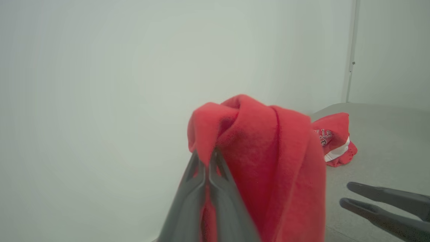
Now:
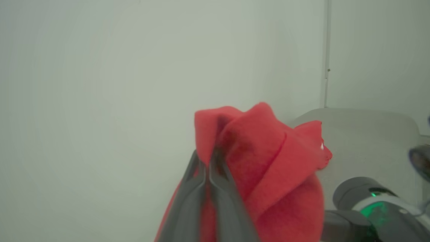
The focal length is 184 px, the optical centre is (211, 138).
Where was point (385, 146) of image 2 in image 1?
[413, 144]
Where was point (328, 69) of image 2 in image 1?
[353, 62]
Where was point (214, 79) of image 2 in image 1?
[234, 68]
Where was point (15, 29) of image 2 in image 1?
[41, 9]
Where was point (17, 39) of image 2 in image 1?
[43, 19]
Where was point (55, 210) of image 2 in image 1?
[75, 191]
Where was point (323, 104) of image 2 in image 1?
[345, 99]
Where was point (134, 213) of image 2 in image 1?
[150, 199]
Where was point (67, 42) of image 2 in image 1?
[91, 24]
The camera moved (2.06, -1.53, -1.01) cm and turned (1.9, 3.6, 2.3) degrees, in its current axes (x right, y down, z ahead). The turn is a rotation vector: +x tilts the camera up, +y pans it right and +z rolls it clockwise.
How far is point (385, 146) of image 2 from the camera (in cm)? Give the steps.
Same point in image 1: (413, 144)
Lens distortion: too large to triangulate
Depth by eye ≈ 61.1 cm
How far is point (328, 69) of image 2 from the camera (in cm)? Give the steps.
Same point in image 1: (353, 62)
Lens distortion: small
With the camera's turn undone = (353, 62) rotated by (-1.9, -3.6, -2.3) degrees = (331, 67)
Parallax in x = 331 - 328 = 3 px, too small to triangulate
Depth by eye ≈ 117.3 cm
